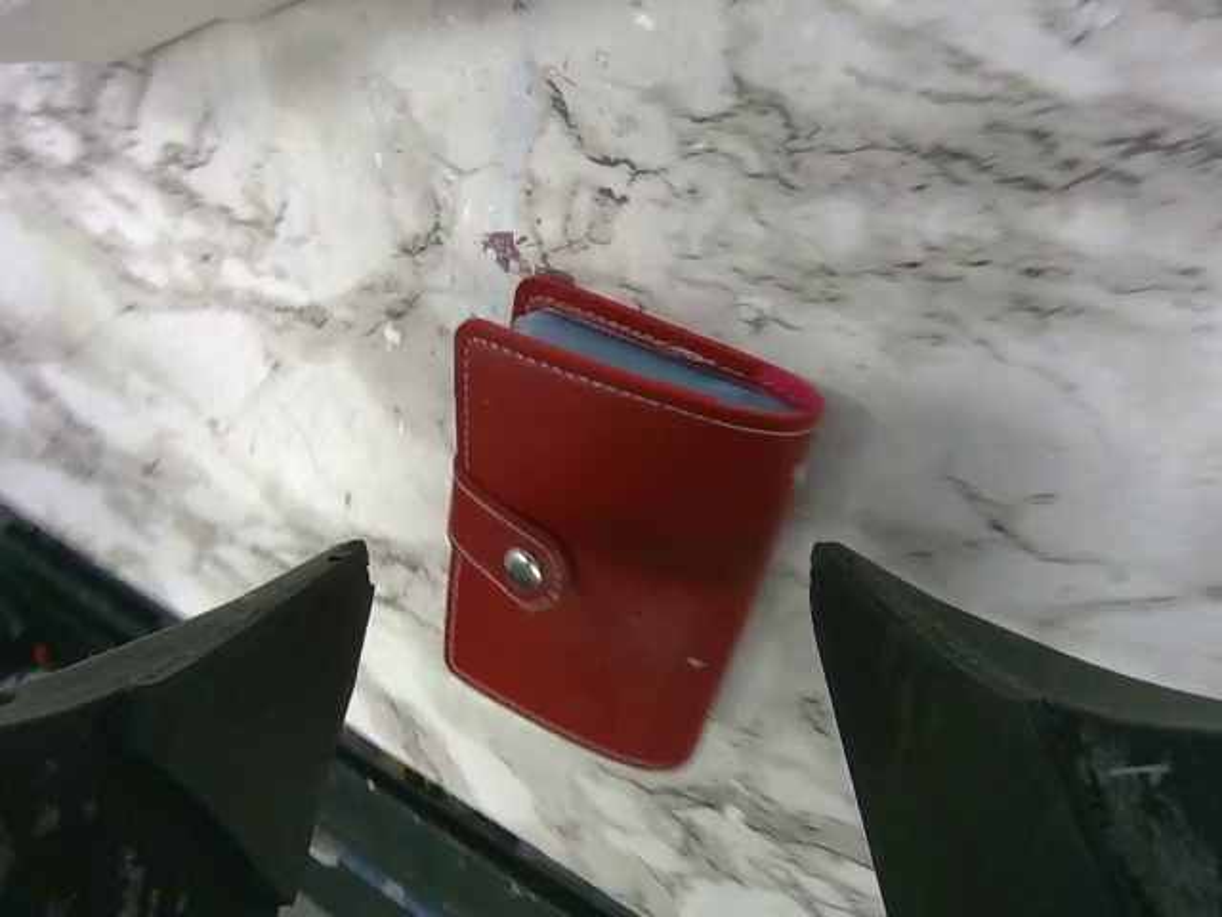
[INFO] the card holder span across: 0.073 m.
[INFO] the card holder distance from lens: 0.154 m.
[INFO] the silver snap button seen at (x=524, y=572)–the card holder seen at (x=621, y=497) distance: 0.034 m.
